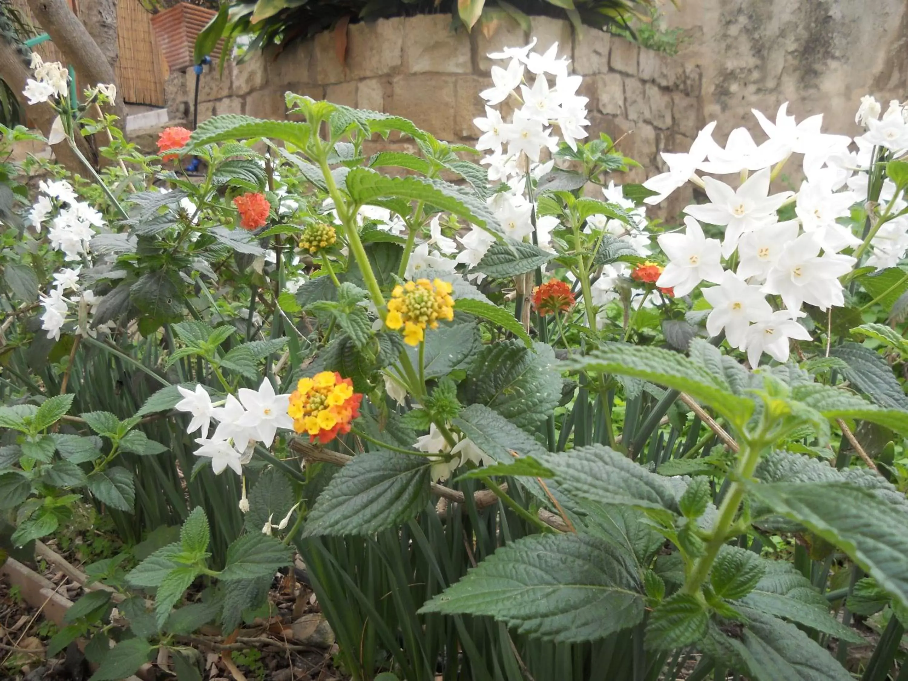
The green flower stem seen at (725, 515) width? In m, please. Close to 0.005m.
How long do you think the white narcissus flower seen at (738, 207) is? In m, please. Around 0.039m long.
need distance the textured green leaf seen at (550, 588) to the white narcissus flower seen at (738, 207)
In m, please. The distance is about 0.155m.
